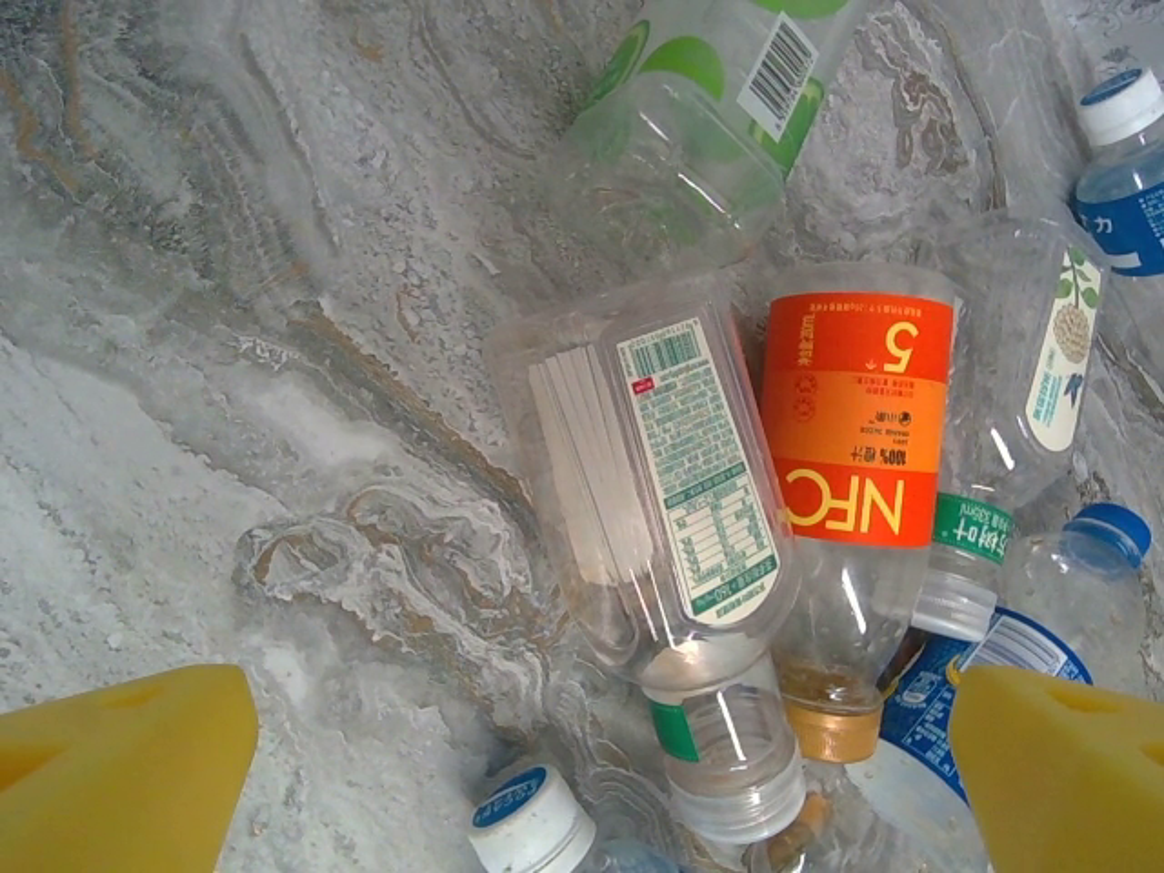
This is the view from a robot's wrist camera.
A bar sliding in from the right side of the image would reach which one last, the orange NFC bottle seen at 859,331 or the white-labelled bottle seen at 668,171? the white-labelled bottle
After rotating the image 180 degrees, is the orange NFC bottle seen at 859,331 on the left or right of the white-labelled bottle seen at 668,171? left
